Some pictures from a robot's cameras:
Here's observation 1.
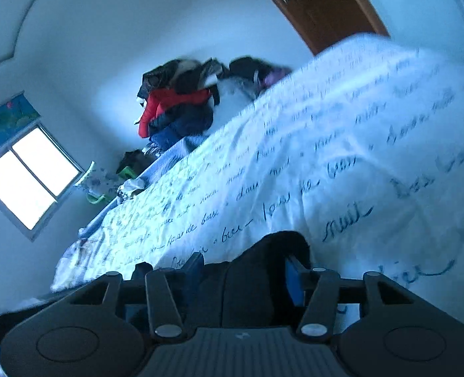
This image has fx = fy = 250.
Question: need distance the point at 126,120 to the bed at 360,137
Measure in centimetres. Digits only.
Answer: 289

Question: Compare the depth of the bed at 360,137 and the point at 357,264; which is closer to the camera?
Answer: point at 357,264

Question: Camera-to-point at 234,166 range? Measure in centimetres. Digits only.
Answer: 41

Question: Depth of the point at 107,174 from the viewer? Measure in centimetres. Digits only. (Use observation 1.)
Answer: 248

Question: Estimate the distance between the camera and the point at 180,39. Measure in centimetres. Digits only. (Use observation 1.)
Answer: 205

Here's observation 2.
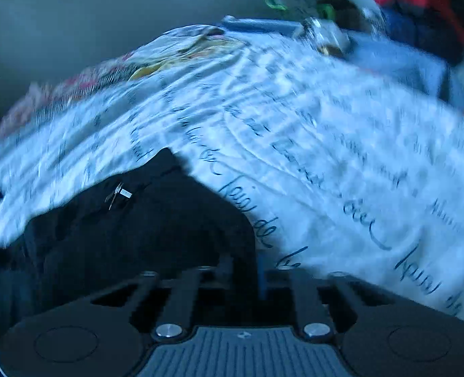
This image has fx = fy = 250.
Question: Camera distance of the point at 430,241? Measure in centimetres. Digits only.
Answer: 14

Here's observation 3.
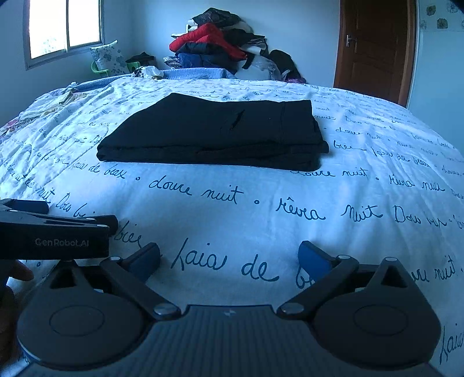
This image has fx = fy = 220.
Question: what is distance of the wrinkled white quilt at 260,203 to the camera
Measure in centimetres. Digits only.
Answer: 18

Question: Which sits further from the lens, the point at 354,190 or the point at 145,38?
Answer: point at 145,38

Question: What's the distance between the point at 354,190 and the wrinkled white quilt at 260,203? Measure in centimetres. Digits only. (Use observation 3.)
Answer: 9

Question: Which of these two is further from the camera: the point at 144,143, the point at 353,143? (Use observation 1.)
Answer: point at 144,143

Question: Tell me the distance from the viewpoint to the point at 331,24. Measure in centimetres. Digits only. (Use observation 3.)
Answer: 154

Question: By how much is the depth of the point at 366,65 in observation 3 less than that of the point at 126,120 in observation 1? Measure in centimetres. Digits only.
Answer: 104

